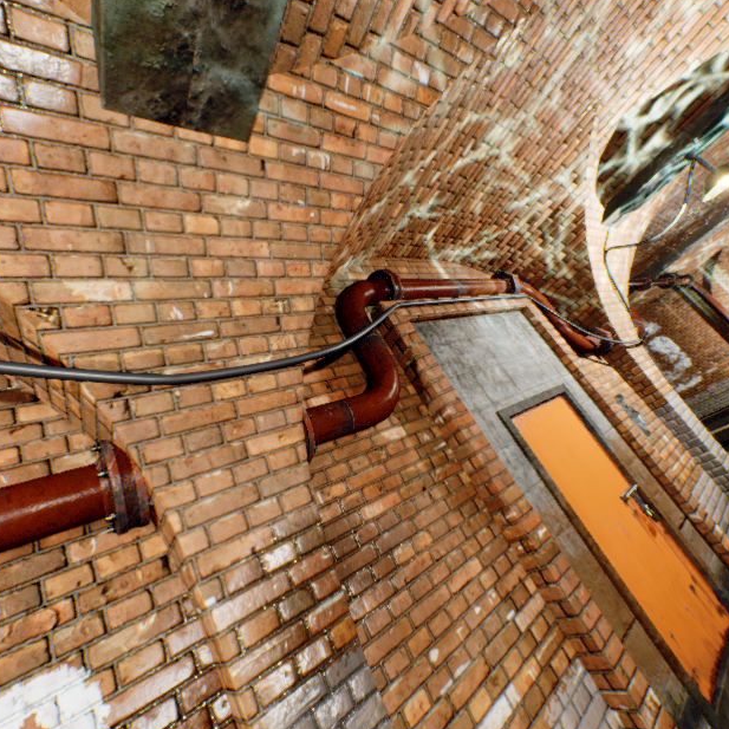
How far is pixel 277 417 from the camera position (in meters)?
1.81

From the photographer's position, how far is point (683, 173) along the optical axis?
5520mm

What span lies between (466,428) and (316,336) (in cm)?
126

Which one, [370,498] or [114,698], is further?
[370,498]

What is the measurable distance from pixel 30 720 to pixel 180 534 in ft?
2.09

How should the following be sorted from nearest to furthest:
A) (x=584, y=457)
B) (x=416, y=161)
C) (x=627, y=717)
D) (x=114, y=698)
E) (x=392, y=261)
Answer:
(x=114, y=698) → (x=627, y=717) → (x=416, y=161) → (x=584, y=457) → (x=392, y=261)

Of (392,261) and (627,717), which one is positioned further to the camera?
(392,261)

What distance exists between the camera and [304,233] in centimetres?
200

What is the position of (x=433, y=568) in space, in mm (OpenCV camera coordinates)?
(383, 1145, 2121)

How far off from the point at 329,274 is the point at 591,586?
9.41 feet

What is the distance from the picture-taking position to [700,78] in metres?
3.44

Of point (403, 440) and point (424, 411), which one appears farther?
point (424, 411)

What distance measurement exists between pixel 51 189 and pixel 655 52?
14.3ft

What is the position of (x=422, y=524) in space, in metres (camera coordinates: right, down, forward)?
(0.34, 0.95, 2.26)

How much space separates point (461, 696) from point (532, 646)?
579 millimetres

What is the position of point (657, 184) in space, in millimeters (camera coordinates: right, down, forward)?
(3367, -2064, 4362)

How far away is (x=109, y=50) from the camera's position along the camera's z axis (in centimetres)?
125

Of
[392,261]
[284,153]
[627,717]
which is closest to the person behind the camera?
[284,153]

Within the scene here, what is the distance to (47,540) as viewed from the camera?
1.43m

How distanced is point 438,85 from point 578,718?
3.64 meters

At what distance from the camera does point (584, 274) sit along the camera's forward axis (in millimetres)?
4669

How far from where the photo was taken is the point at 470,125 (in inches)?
115

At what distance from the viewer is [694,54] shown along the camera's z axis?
3.23m
